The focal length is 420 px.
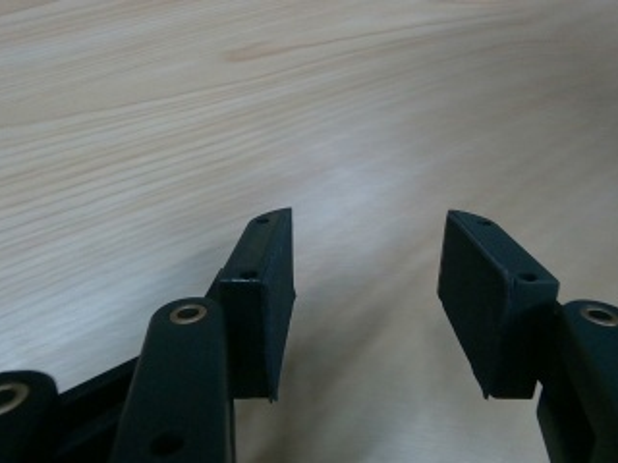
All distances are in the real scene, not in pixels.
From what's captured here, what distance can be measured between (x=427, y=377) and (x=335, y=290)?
3.7 cm

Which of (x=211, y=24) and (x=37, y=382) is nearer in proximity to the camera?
(x=37, y=382)

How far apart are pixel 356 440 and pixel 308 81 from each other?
0.426ft

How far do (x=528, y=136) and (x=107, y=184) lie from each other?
16.6 centimetres

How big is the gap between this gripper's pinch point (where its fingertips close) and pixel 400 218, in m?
0.038

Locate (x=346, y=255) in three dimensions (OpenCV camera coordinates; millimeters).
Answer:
(12, 8, 135)

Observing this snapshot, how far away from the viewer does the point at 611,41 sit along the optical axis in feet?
0.742

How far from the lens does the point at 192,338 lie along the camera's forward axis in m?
0.066

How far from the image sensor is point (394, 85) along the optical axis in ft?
0.577

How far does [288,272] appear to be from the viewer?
0.099 metres

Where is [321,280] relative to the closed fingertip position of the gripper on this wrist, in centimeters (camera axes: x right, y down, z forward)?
(-1.1, 0.8, 1.7)

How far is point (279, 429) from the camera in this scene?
109mm

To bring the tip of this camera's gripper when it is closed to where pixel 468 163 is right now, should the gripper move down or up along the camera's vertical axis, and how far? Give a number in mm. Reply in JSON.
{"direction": "up", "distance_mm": 35}

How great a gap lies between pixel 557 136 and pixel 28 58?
211mm

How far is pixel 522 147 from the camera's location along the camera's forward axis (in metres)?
0.173

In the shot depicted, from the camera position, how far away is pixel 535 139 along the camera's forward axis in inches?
6.94

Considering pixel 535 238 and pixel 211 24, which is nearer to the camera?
pixel 535 238

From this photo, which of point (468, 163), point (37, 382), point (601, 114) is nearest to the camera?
point (37, 382)

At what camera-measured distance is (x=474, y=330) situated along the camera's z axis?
85 millimetres

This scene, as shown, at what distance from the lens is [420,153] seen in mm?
161

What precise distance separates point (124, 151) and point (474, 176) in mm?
126

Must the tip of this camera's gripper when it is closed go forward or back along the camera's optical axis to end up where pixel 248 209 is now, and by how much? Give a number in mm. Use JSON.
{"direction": "forward", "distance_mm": 24}

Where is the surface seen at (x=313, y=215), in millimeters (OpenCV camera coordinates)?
(2, -5, 140)

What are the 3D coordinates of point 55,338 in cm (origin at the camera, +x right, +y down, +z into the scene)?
(-6.5, 2.8, 11.1)

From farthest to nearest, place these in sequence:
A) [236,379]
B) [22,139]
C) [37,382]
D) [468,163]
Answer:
1. [468,163]
2. [22,139]
3. [236,379]
4. [37,382]

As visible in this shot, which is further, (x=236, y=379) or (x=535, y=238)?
(x=535, y=238)
